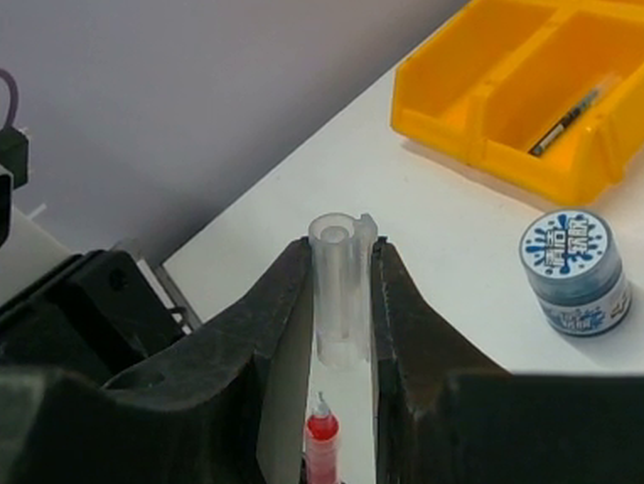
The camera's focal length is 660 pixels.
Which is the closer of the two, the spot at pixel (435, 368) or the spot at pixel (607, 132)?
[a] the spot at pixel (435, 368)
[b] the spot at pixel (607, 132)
a
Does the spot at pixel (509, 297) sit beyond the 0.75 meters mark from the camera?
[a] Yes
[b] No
b
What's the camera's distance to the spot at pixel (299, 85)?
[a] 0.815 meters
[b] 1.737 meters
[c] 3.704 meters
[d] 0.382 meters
a
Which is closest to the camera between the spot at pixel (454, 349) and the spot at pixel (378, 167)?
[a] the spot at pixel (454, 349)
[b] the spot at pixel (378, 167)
a
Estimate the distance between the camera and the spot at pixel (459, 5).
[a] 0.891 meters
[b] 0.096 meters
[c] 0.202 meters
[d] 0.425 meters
a
